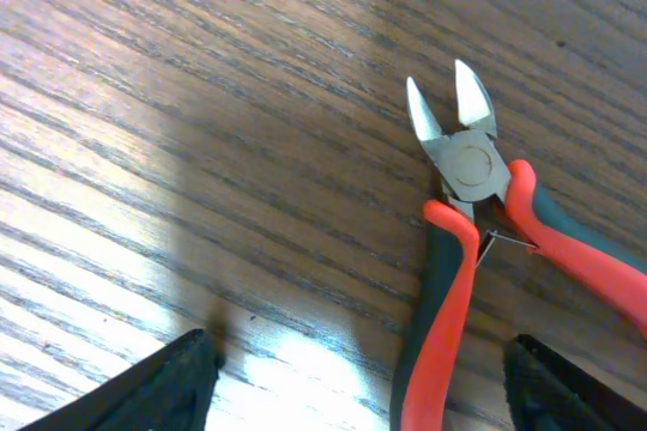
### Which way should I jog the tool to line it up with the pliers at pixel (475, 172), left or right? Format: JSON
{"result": "right"}

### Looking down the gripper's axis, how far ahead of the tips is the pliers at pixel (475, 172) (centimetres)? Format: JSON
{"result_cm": 1.0}

